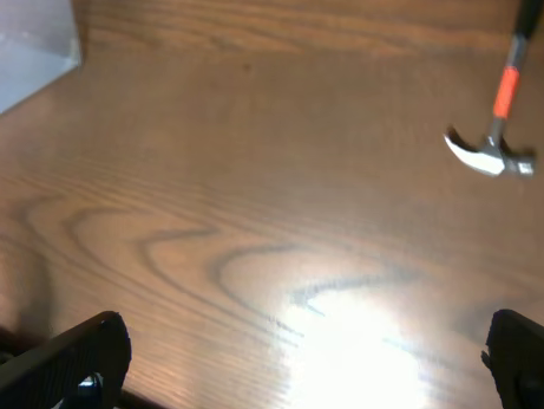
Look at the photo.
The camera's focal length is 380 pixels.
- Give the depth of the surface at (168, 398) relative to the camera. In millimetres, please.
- 418 mm.
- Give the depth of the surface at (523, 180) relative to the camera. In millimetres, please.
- 274 mm.
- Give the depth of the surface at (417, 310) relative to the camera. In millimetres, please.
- 309 mm.
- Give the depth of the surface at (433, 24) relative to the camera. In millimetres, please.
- 302 mm.
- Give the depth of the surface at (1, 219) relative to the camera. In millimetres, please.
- 534 mm.
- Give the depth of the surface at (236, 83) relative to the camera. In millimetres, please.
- 381 mm.
